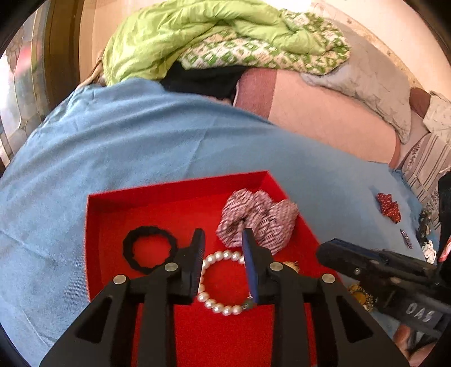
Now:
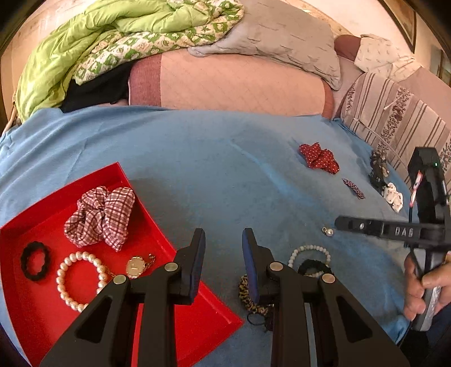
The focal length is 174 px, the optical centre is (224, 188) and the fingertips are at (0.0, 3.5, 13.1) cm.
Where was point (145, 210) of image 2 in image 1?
[304, 224]
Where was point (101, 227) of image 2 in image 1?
[265, 231]
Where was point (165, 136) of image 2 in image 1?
[285, 154]
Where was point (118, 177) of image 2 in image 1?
[261, 184]
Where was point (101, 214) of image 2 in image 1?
[268, 220]
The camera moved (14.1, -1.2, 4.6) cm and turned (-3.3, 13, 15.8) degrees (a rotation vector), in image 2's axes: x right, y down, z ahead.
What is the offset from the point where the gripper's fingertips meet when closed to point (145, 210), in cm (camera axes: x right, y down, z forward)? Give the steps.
Same point in image 1: (304, 224)
Lens distortion: too large to triangulate
Depth by eye ~ 16.4 cm
Right of the camera ~ -8.1 cm
Down from the camera ~ 2.2 cm
From the fingertips = (right, down, depth) - fingertips = (-8.1, 2.2, 16.4) - (0.0, 3.5, 13.1) = (-8.1, -1.3, 3.3) cm
Is that point where the fingertips would close? no
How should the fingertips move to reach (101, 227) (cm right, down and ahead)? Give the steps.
Same point in image 1: (265, 231)
Lens distortion: too large to triangulate
Depth by eye ~ 14.5 cm
Right of the camera ~ -12.9 cm
Down from the camera ~ 4.0 cm
From the fingertips = (right, down, depth) - fingertips = (-12.9, 4.0, 14.5) - (0.0, 3.5, 13.1) = (-12.9, 0.5, 1.4) cm
Is that point where the fingertips would close? no
